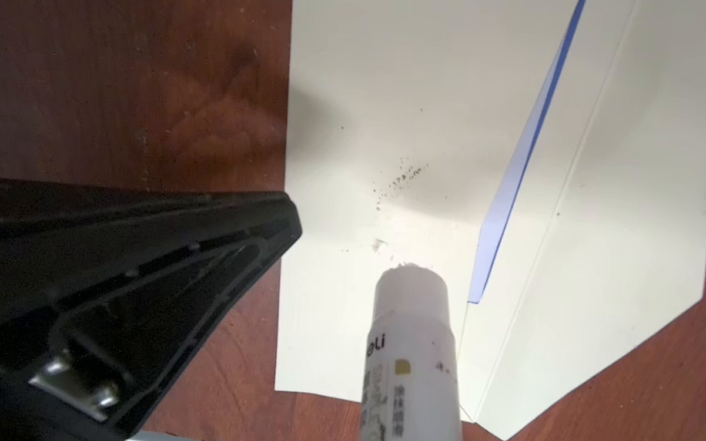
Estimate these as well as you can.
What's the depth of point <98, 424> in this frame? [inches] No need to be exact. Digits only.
4

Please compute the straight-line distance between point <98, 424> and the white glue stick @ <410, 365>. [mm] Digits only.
85

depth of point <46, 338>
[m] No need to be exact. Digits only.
0.09

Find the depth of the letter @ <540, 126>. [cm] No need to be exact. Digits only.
14

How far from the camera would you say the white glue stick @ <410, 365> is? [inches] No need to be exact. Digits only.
4

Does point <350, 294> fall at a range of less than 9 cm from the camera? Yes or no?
No.

